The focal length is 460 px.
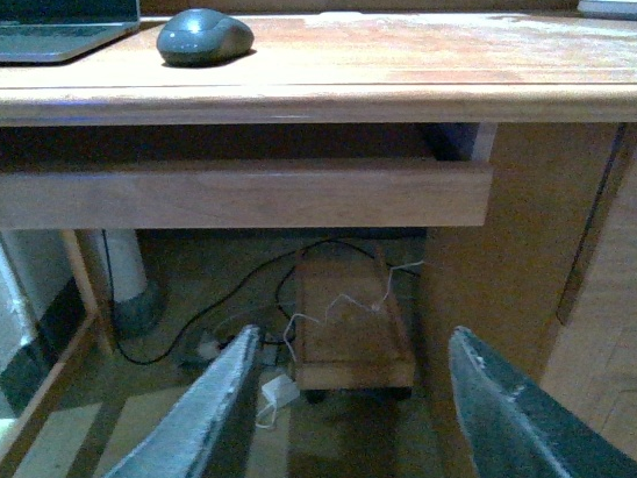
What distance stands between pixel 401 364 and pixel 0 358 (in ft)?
2.879

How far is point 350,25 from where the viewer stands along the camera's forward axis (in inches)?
23.66

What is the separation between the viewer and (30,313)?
1039mm

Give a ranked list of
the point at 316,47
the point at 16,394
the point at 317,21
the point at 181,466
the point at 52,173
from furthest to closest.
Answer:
the point at 16,394
the point at 317,21
the point at 316,47
the point at 52,173
the point at 181,466

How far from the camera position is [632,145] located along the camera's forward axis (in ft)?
1.115

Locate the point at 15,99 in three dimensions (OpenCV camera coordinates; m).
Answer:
(-0.204, -0.094, 0.307)

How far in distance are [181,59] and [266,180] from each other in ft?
0.386

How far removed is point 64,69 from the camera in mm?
365

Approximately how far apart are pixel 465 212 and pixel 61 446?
103.6cm

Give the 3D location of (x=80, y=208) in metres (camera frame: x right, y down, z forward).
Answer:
(-0.183, -0.023, 0.353)

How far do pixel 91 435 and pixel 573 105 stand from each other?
3.637 feet

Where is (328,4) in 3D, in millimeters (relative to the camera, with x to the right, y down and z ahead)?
(17, -407, 799)

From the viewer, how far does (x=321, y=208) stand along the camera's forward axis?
35.3 cm

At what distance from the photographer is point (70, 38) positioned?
439 millimetres

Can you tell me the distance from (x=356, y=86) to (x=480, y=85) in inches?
3.33

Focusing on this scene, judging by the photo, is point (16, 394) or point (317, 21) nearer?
point (317, 21)

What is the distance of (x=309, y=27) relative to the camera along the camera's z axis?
58.5 centimetres

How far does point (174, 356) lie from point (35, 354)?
32.4 centimetres

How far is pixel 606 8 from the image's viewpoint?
625 millimetres

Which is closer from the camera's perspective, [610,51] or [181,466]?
[181,466]

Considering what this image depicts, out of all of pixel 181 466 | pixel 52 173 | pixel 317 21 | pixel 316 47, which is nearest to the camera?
pixel 181 466

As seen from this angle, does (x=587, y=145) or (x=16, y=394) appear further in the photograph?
(x=16, y=394)

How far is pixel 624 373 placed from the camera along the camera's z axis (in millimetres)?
469
